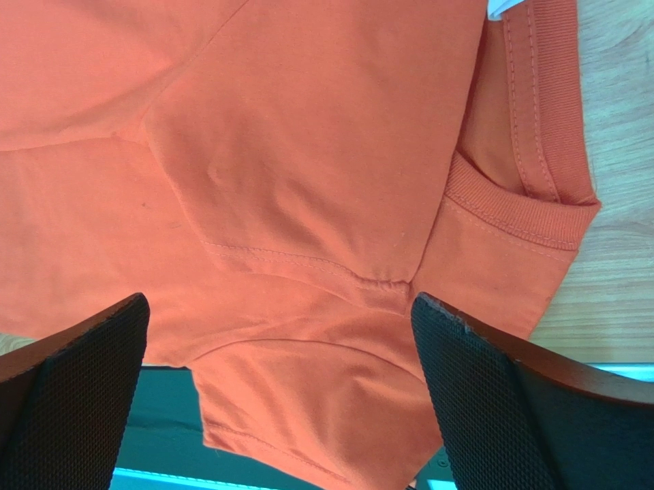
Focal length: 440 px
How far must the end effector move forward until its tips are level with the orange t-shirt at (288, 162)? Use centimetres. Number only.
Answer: 10.0
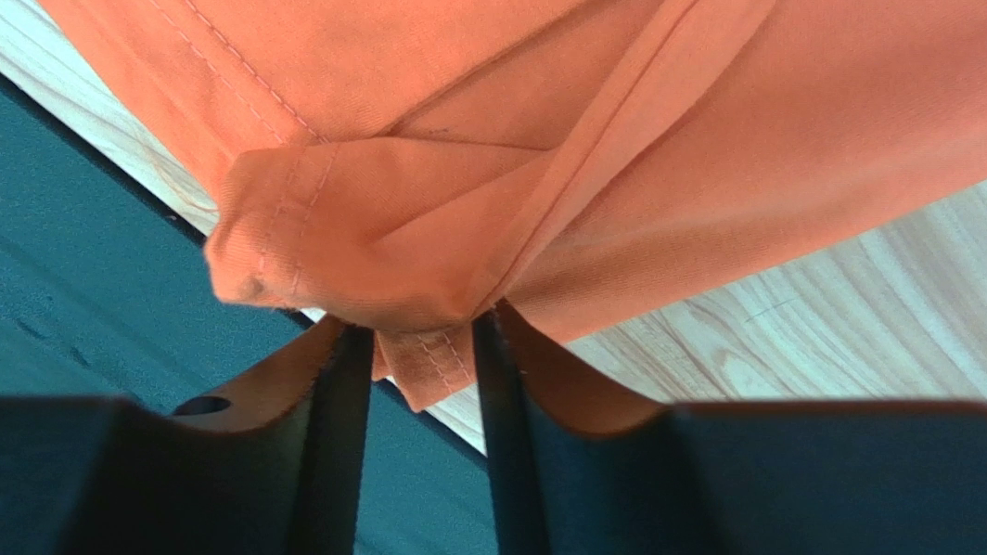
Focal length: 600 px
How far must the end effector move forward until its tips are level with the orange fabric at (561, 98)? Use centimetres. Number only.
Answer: 1.5
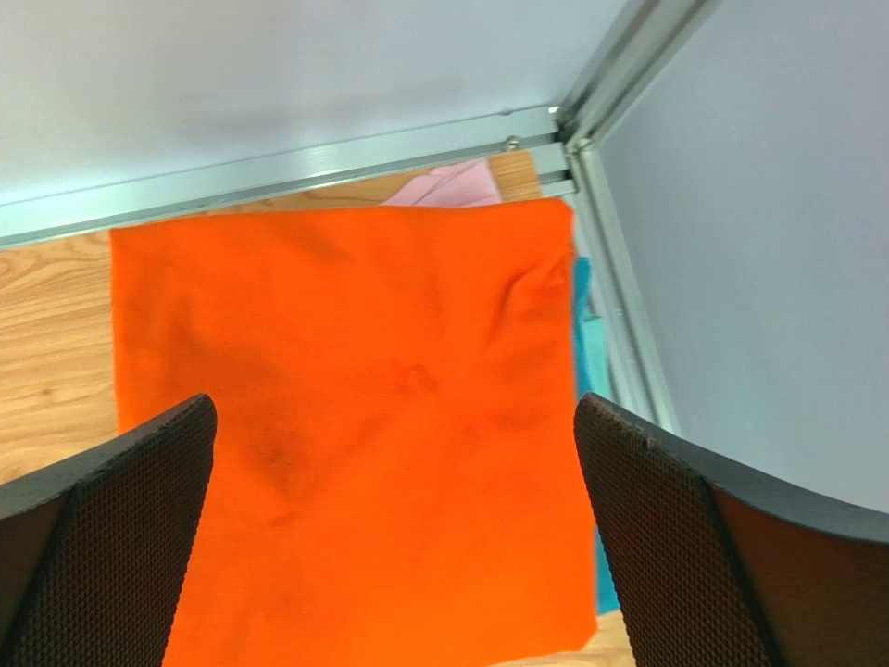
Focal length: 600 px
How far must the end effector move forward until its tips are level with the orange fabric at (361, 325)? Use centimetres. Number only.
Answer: 10.8
